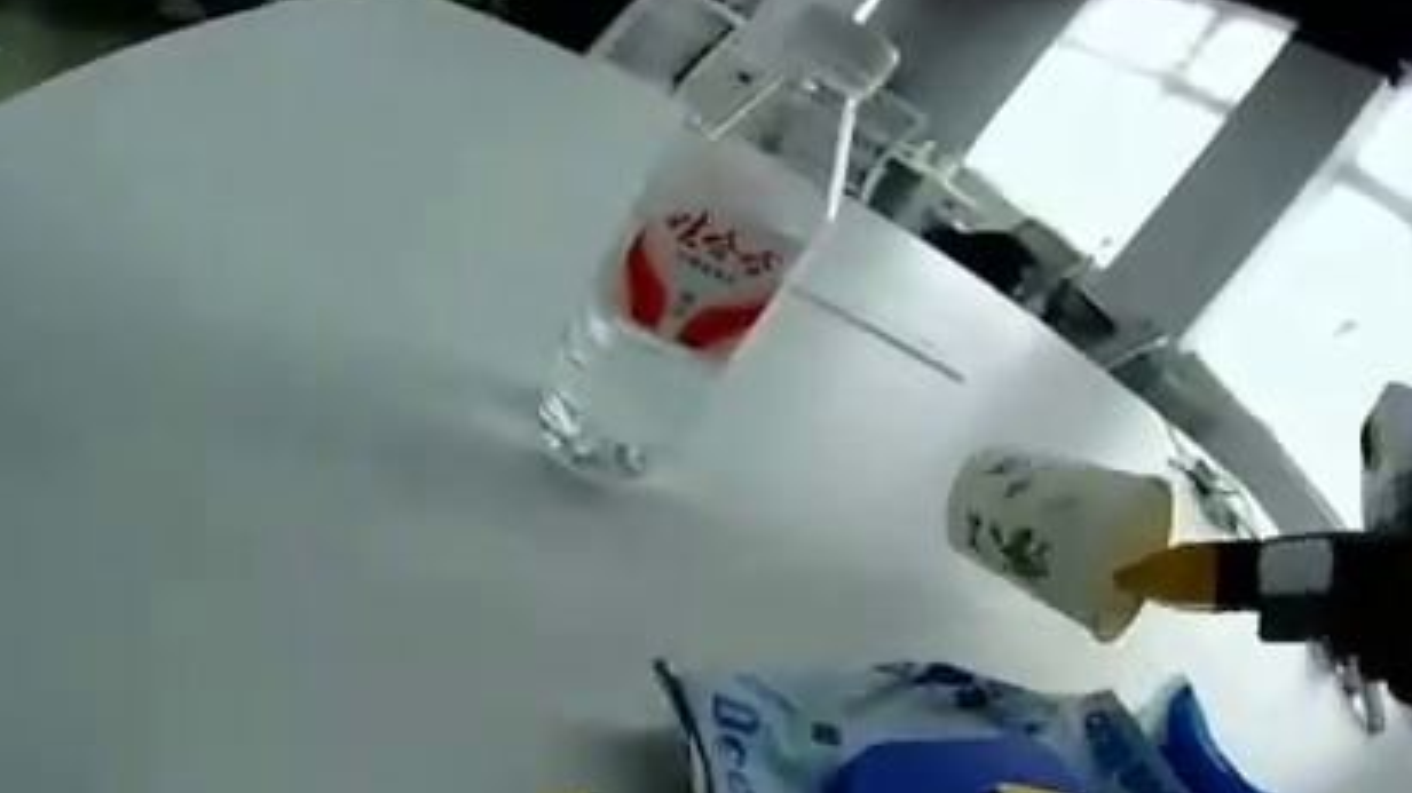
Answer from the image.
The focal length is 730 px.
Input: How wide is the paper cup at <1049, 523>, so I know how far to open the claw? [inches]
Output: To grasp the paper cup at <1049, 523>, the gripper must open about 2.2 in.
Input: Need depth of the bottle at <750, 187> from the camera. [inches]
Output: The z-distance from the camera to the bottle at <750, 187> is 7.7 in.
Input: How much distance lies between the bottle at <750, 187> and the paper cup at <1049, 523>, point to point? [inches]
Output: The estimated distance from the paper cup at <1049, 523> to the bottle at <750, 187> is 6.5 in.
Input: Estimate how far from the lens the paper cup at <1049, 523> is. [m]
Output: The camera sees the paper cup at <1049, 523> at a depth of 0.266 m.
